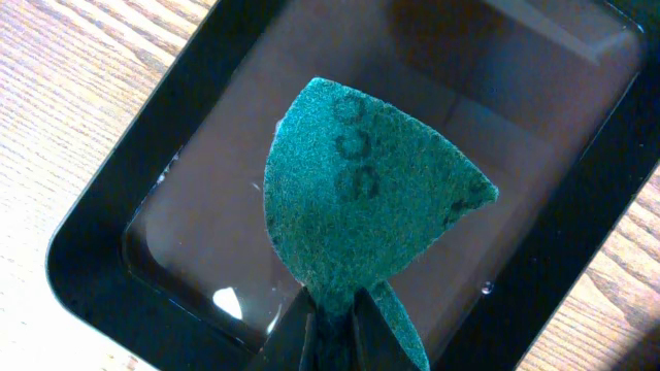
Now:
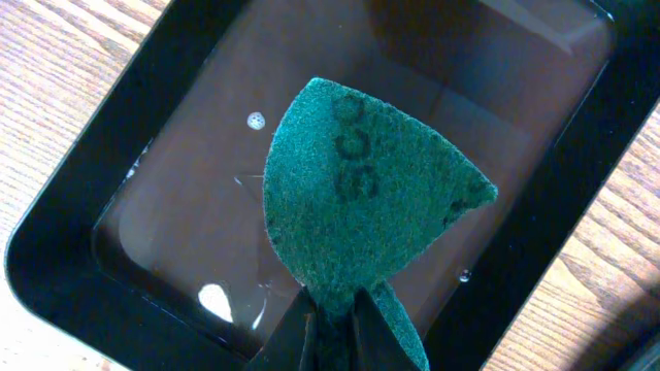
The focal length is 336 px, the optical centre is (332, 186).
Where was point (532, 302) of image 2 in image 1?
[557, 317]
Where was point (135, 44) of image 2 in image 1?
[169, 55]
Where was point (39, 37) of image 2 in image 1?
[80, 48]
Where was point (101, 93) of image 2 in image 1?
[135, 101]
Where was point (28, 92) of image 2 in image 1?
[68, 100]
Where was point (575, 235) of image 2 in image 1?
[603, 250]
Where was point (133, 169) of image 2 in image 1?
[163, 175]
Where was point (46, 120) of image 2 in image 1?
[84, 126]
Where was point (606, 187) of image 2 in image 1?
[636, 201]
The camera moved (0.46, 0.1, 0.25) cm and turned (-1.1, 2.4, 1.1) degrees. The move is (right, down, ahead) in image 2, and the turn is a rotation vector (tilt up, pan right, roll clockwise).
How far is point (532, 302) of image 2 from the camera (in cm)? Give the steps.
Same point in image 1: (557, 317)
Lens distortion: small
Corrected for the turn = (557, 317) rotated by (1.1, -2.4, -1.1) degrees = (538, 302)
Shift in x = 538 - 532 = 6 px, too small to triangulate
Depth: about 18.5 cm
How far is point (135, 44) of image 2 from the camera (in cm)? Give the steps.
Same point in image 1: (169, 55)
Lens distortion: small
Corrected for the turn = (169, 55) rotated by (1.1, -2.4, -1.1) degrees = (147, 48)
Shift in x = 147 - 135 = 12 px
Pixels from centre = 147 - 332 = -185 px
Depth = (focal length * move right - pixels from centre * move ahead) / shift = (336 * 0.46 - (-185) * 0.25) / 12 = (154.56 - (-46.25)) / 12 = 200.81 / 12 = 16.7 cm
